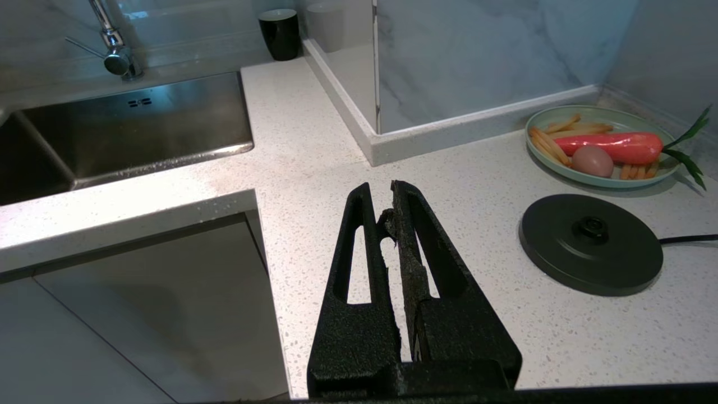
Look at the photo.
[INFO] black disc in frame: True
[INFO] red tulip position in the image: Red tulip not visible
